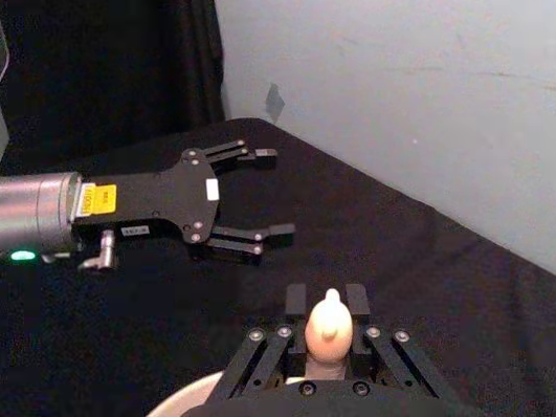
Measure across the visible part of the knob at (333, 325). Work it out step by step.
Real size: about 1.4 cm
Endpoints: (307, 323), (352, 327)
Apparent size = sqrt((352 - 307)^2 + (327 - 323)^2) = 45 px
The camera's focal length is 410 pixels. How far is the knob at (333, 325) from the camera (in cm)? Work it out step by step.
Distance from the camera = focal length * real size / apparent size = 410 * 1.4 / 45 = 12.8 cm
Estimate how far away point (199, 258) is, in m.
0.289
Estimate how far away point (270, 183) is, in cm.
58.7
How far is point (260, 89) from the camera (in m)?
0.802
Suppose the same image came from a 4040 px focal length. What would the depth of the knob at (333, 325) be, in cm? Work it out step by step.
Distance from the camera = focal length * real size / apparent size = 4040 * 1.4 / 45 = 125.7 cm
